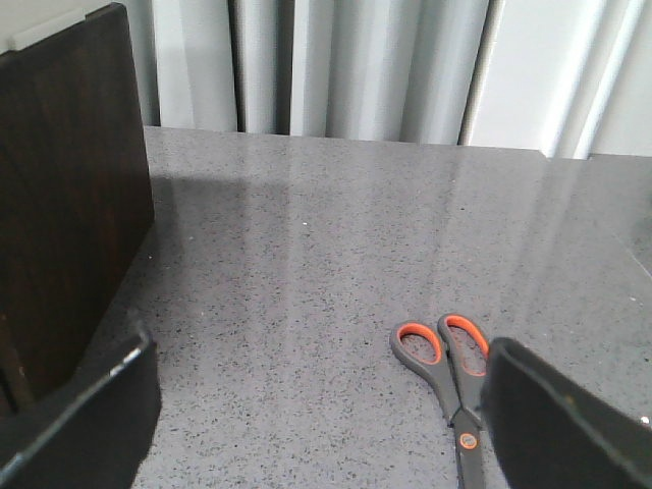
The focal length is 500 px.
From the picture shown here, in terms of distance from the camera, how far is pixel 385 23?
25.39 inches

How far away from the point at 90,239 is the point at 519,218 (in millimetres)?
447

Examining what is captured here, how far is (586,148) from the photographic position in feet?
2.353

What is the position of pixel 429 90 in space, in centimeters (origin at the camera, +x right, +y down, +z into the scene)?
(14.1, -20.3, 70.6)

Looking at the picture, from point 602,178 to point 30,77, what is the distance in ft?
2.184

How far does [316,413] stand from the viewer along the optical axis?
0.338 m

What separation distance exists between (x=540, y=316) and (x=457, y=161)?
1.017ft

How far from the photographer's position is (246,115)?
2.359ft

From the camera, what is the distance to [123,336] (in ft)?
1.257

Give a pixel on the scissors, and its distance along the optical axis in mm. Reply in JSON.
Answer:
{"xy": [456, 384], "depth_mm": 359}

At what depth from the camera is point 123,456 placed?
0.085 m

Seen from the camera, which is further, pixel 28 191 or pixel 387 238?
pixel 387 238

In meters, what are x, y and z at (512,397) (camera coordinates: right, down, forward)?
(0.033, 0.030, 0.092)

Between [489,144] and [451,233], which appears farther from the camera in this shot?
[489,144]

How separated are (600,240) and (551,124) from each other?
9.20 inches

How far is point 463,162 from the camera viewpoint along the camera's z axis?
27.38 inches

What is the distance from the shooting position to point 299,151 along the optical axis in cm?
69.0

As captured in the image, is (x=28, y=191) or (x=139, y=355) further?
(x=28, y=191)
